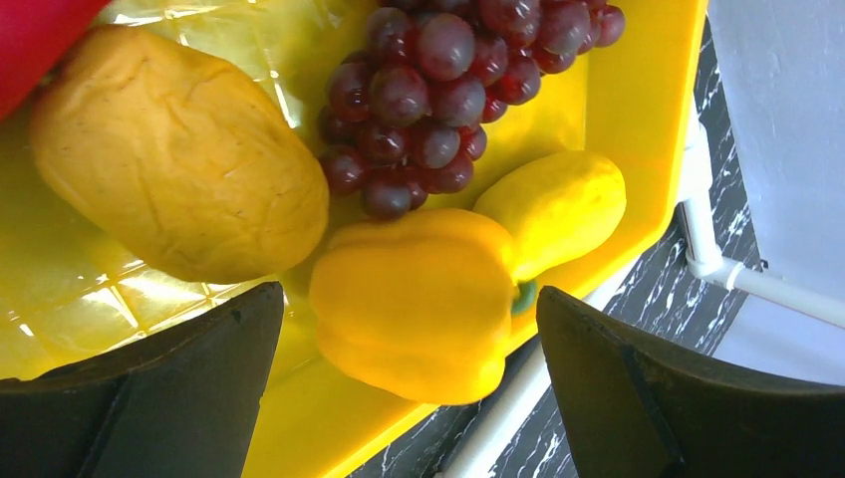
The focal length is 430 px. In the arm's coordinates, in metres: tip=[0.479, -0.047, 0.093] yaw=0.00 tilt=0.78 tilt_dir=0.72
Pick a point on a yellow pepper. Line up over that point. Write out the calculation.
Yellow pepper: pixel (412, 294)
Spot straight below the gripper: (395, 285)
Offset right in the picture: about 0.004 m
Offset up in the picture: about -0.003 m
Picture right, in the arm's axes = (cos(yaw), sin(yaw)) = (cos(0.00), sin(0.00)) = (1.000, 0.000)
Picture up, in the arm's axes = (-sin(yaw), cos(yaw)) = (0.000, 1.000)
Move = offset right * picture right + offset up * picture up = 0.004 * (1.000, 0.000) + (-0.003) * (0.000, 1.000) = (0.004, -0.003) m
Target = tip + move = (0.479, -0.047) + (0.004, -0.003) = (0.483, -0.050) m
Distance to move = sqrt(0.004^2 + (-0.003)^2) = 0.005 m
Already lined up (within 0.02 m)? 0.005 < 0.02, so yes
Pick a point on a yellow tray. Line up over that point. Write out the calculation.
Yellow tray: pixel (86, 299)
Spot straight below the gripper: (395, 285)
Offset right in the picture: about -0.092 m
Offset up in the picture: about -0.005 m
Picture right, in the arm's axes = (cos(yaw), sin(yaw)) = (cos(0.00), sin(0.00)) = (1.000, 0.000)
Picture up, in the arm's axes = (-sin(yaw), cos(yaw)) = (0.000, 1.000)
Move = offset right * picture right + offset up * picture up = -0.092 * (1.000, 0.000) + (-0.005) * (0.000, 1.000) = (-0.092, -0.005) m
Target = tip + move = (0.479, -0.047) + (-0.092, -0.005) = (0.387, -0.052) m
Distance to move = sqrt((-0.092)^2 + (-0.005)^2) = 0.092 m
Already lined up (within 0.02 m)? 0.092 >= 0.02, so no
